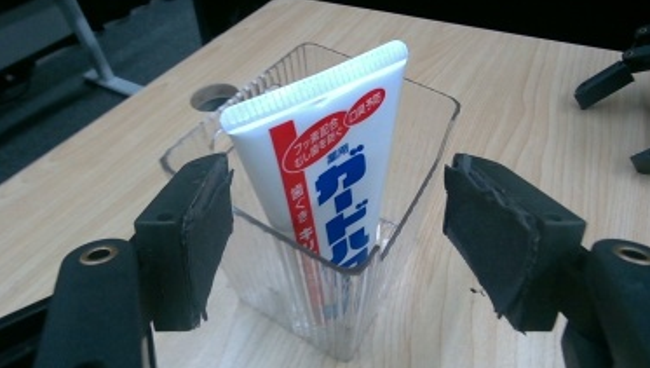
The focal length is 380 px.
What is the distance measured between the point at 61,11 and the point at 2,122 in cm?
50.5

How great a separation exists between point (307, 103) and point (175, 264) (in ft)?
0.19

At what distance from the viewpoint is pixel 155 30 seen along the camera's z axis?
1922 millimetres

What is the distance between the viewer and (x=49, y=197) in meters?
0.29

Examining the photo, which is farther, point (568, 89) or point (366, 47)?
point (366, 47)

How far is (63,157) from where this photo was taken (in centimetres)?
32.4

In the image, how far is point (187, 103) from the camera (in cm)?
37.2

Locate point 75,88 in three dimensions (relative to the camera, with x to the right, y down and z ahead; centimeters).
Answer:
(-107.7, -41.4, 159.0)

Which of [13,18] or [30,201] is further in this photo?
[13,18]

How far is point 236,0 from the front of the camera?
129.4cm

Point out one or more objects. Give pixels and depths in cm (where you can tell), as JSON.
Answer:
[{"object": "white toothpaste tube", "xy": [326, 170], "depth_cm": 12.6}, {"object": "clear ribbed plastic cup", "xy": [326, 292]}]

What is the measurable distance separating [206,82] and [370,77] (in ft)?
1.06

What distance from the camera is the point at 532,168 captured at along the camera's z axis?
0.978 feet

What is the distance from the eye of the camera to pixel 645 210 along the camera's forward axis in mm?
267

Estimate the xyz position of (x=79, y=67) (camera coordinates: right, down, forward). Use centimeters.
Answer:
(-114.1, -54.2, 170.9)

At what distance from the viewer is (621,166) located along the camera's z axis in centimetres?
29.6

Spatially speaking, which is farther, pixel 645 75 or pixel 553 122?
pixel 645 75

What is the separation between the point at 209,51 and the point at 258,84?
0.976 feet
